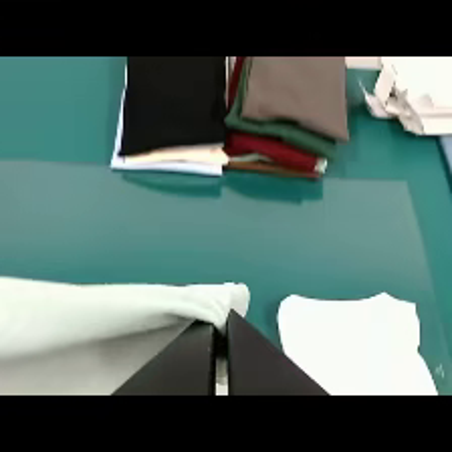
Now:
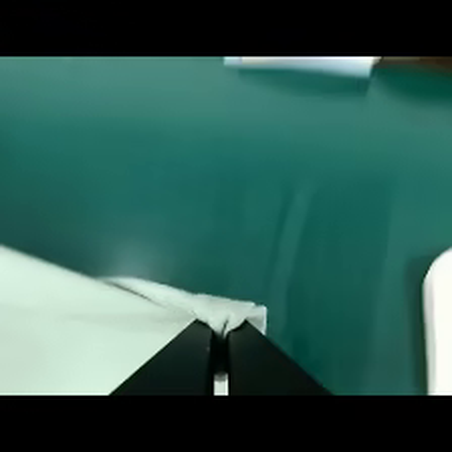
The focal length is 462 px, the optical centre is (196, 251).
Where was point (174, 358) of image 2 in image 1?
on the gripper
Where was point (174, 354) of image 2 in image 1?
on the gripper
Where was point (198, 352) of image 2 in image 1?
on the gripper
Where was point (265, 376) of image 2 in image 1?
on the gripper
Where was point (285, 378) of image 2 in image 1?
on the gripper
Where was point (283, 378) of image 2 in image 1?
on the gripper
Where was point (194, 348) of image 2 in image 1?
on the gripper
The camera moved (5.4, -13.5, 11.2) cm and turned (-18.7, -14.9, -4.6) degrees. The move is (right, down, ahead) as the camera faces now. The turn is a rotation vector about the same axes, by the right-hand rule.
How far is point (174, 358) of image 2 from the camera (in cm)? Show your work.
Same point in image 1: it moves with the camera, so can't triangulate
Depth ≈ 12.3 cm
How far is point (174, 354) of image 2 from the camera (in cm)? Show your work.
Same point in image 1: it moves with the camera, so can't triangulate
Depth ≈ 12.6 cm
